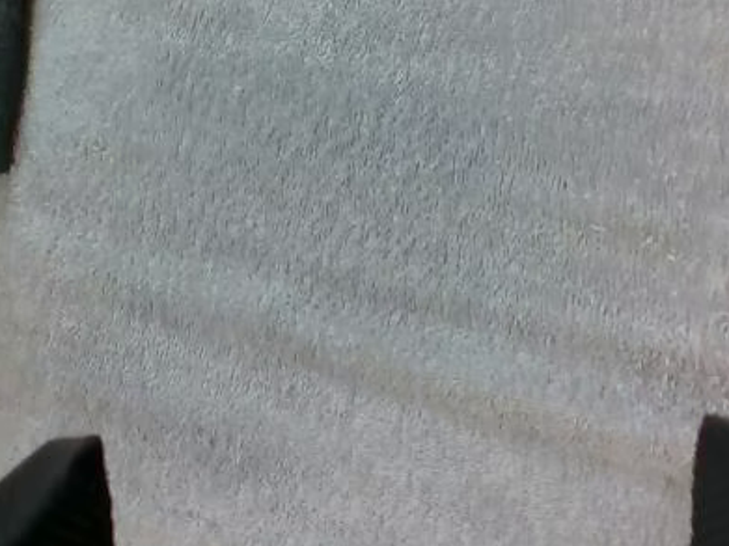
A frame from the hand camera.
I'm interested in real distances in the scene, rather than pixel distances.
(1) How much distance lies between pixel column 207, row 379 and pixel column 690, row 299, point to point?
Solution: The distance is about 0.187 m.
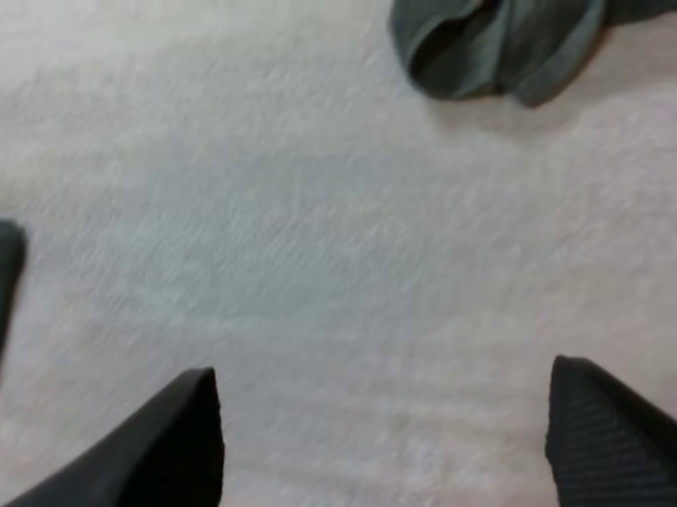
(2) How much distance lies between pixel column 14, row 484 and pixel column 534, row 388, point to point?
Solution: The distance is about 0.370 m.
